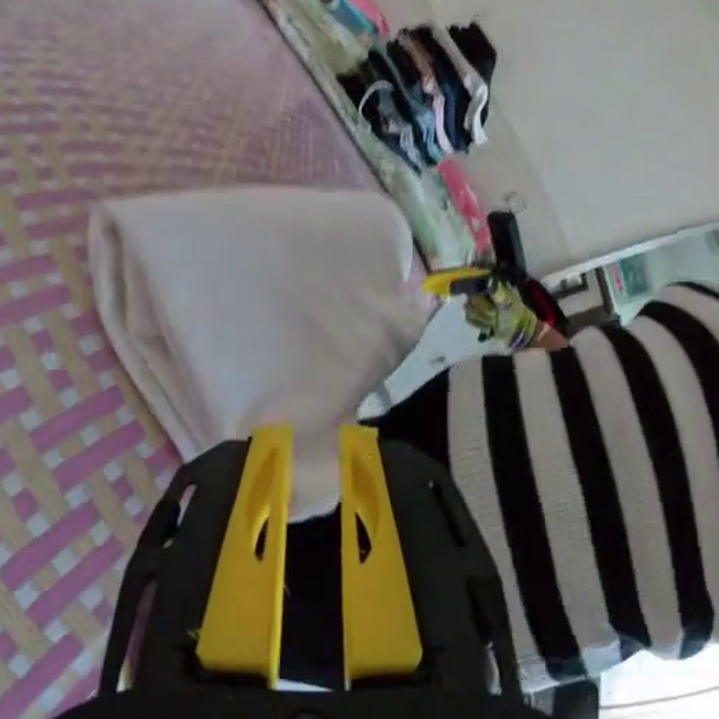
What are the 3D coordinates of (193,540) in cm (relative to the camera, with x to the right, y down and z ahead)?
(-3.6, 3.8, 7.2)

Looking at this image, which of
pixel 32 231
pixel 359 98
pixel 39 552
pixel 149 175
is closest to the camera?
pixel 39 552

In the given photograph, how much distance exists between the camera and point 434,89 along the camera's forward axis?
31.16 inches

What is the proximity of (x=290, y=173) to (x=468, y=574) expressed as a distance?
51.9cm

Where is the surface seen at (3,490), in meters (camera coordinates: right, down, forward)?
(-0.160, 0.052, 0.121)

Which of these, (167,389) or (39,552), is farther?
(167,389)

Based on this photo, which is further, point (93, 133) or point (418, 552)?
point (93, 133)

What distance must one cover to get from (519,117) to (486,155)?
25.2 cm

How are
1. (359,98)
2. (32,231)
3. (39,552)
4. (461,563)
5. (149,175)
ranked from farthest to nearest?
(359,98) → (149,175) → (32,231) → (39,552) → (461,563)

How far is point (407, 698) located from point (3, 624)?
180mm

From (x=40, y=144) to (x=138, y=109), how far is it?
0.380ft

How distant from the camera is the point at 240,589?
0.208 ft

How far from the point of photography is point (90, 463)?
0.164 meters

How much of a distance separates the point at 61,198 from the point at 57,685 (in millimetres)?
273

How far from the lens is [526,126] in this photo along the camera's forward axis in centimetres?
161.0

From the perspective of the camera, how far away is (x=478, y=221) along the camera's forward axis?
1.705 m

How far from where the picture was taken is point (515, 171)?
1.716 m

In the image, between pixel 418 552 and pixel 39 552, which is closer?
pixel 418 552

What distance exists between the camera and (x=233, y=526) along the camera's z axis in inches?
3.05

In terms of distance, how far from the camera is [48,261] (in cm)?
17.6

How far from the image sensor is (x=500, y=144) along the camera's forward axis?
1691 millimetres

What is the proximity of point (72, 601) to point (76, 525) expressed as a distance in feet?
0.124

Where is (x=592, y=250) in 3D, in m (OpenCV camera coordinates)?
(1.131, -0.565, 1.701)
